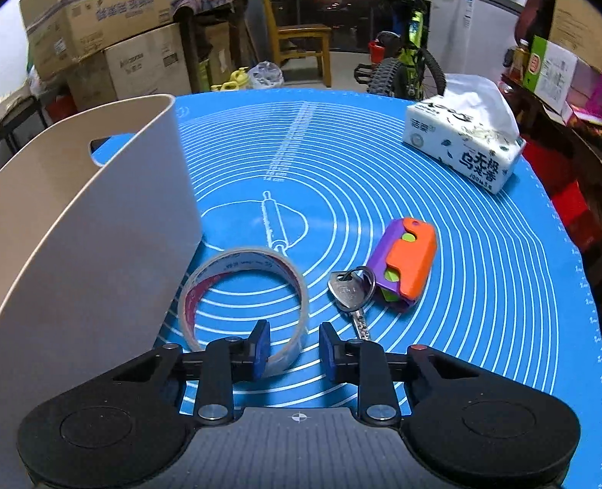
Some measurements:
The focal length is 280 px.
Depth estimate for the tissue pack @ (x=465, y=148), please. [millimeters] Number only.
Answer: 261
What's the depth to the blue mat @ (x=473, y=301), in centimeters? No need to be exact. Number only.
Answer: 18
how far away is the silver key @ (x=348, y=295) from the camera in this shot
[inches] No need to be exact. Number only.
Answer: 7
